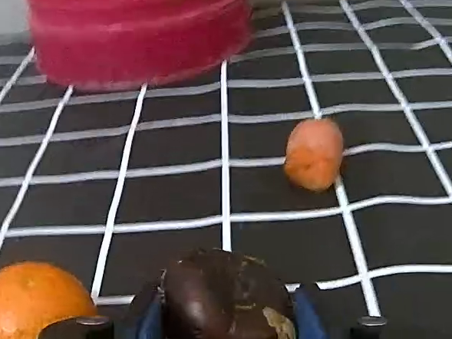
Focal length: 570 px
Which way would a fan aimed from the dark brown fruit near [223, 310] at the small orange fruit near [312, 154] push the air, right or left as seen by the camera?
Right

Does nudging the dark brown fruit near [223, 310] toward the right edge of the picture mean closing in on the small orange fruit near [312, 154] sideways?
Yes

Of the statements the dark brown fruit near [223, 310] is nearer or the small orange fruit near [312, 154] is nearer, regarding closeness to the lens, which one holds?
The dark brown fruit is nearer

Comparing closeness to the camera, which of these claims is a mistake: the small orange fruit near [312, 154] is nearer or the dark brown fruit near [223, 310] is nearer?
The small orange fruit is nearer

